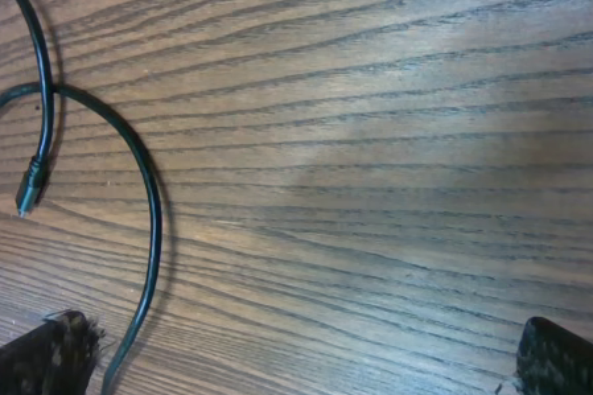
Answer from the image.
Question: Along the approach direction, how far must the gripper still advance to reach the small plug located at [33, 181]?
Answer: Moving straight along its axis, the tool tip reaches the level of the small plug located at [33, 181] after 12.8cm.

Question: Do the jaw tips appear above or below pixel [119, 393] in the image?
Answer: In the image, the jaw tips are above pixel [119, 393].

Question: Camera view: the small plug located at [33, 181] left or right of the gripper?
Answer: Aligning the TCP with the small plug located at [33, 181] requires a shift to the left.

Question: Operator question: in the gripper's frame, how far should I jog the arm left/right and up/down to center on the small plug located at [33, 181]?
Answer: The alignment correction needed for the small plug located at [33, 181] in the end effector's frame is 14.6cm to the left and 2.1cm down.

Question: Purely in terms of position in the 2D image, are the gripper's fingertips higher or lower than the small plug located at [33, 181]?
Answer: The gripper's fingertips are lower in the 2D image.

